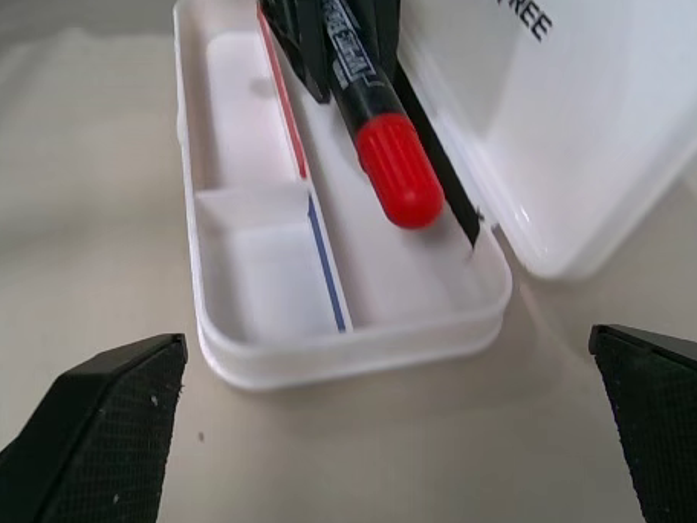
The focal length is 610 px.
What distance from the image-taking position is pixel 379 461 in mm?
156

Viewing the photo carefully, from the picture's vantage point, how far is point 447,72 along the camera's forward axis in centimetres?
22.7

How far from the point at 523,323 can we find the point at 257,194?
0.094 metres

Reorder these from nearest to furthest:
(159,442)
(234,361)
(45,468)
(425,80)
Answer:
(45,468), (159,442), (234,361), (425,80)

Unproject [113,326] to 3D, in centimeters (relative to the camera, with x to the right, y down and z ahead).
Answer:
(-7.1, 2.0, 18.0)

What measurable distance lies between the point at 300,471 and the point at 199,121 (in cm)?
14.9

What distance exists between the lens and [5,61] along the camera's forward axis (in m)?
0.275

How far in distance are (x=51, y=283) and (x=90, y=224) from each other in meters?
0.027

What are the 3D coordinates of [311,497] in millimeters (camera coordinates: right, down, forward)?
(-9, 59, 148)

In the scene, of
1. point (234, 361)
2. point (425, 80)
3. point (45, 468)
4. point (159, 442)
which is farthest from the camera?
point (425, 80)

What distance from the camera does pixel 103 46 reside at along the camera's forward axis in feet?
0.944

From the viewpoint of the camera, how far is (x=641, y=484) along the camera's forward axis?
0.084 metres

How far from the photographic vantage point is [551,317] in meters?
0.191

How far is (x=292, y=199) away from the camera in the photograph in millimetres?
201

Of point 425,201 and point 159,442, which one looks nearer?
point 159,442

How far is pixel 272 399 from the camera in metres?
0.170

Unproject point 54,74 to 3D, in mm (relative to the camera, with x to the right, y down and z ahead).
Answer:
(-132, -84, 271)

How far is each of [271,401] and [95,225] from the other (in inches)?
3.64

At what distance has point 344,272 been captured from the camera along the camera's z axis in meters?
0.195

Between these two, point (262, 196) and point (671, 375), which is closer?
point (671, 375)

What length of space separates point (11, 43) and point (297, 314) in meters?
0.212

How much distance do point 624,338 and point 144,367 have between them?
0.073 metres

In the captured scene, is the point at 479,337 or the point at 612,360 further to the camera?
the point at 479,337
